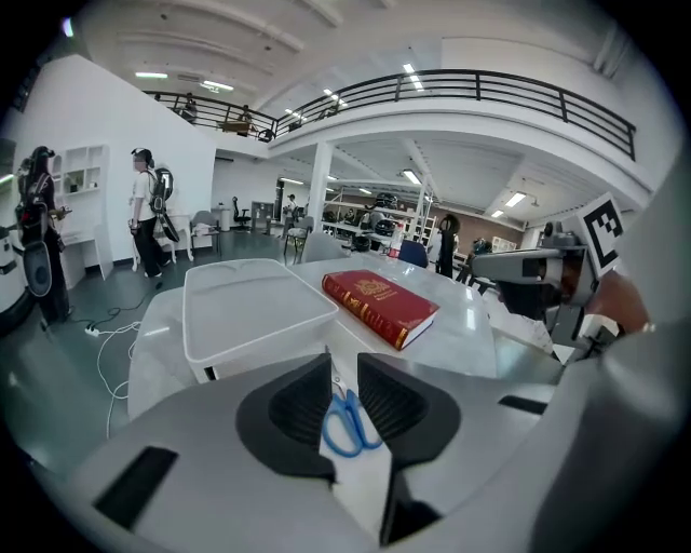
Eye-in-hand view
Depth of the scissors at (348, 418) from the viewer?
About 0.15 metres

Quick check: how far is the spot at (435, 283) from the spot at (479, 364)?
About 0.50 metres

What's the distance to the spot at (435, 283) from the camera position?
About 0.71 metres

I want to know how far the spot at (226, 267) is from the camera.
About 0.30 metres

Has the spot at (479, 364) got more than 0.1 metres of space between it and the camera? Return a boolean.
True

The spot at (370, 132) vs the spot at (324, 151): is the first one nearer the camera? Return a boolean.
True

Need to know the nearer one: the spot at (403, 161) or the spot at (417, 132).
The spot at (417, 132)

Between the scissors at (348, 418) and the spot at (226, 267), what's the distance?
About 0.34 metres

